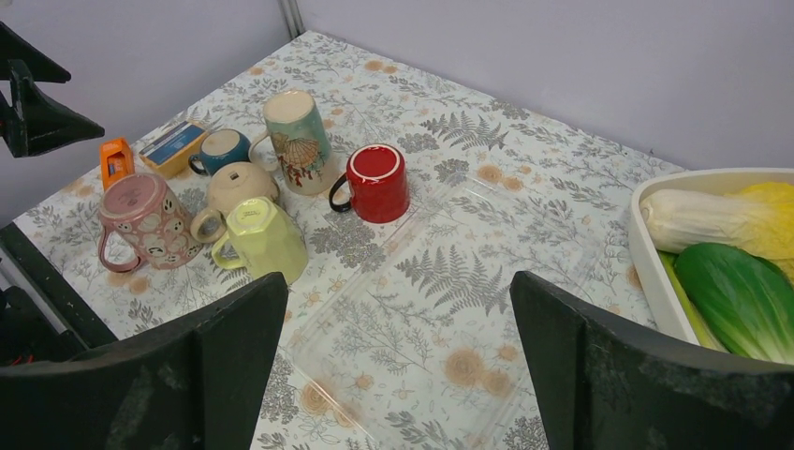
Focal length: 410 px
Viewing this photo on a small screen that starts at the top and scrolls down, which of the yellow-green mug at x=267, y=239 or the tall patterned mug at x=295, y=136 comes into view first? the tall patterned mug
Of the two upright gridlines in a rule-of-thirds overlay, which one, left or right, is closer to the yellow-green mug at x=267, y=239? left
